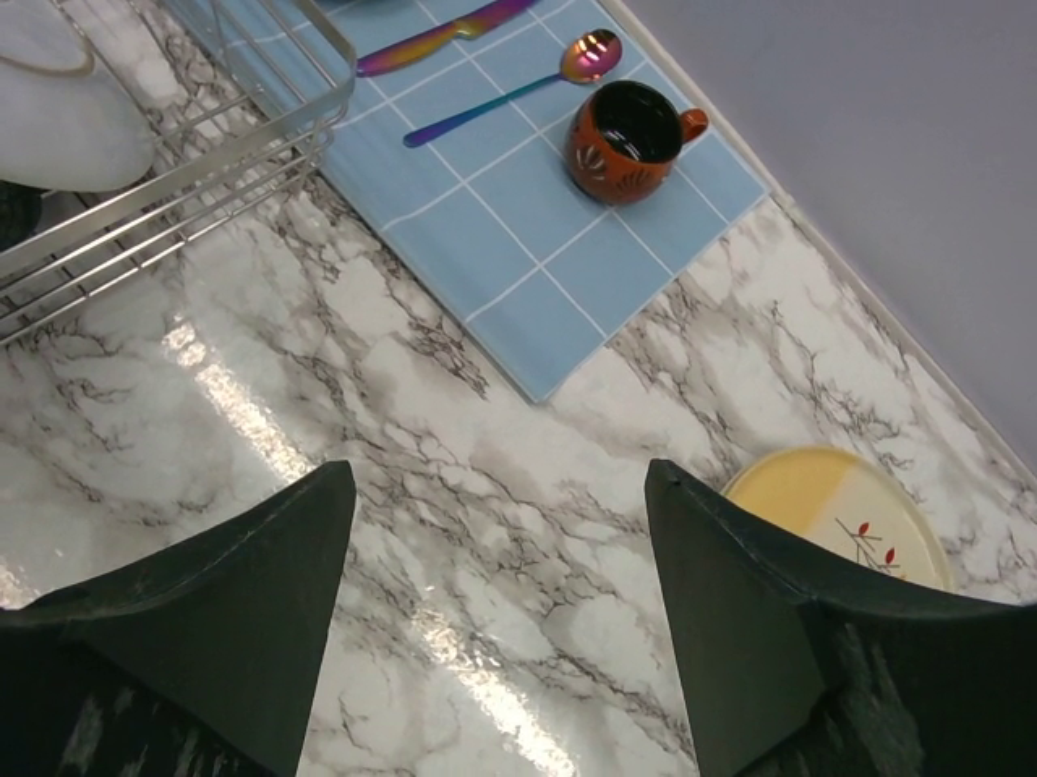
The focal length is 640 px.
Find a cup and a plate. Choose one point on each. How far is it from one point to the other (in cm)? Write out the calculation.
Cup: pixel (627, 133), depth ≈ 48.3 cm
Plate: pixel (819, 492), depth ≈ 45.7 cm
Gap in the image plane ≈ 30.1 cm
Depth gap = 48.3 − 45.7 = 2.6 cm
Total distance = √(gap in the image plane² + depth gap²) = √(30.1² + 2.6²) = 30.2 cm
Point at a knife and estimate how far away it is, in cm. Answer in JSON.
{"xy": [477, 23], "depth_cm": 50.6}
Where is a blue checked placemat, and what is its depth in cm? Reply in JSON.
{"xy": [541, 271], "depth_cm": 45.9}
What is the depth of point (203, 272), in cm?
38.7
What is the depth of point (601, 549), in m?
0.411
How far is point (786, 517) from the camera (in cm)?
44.3
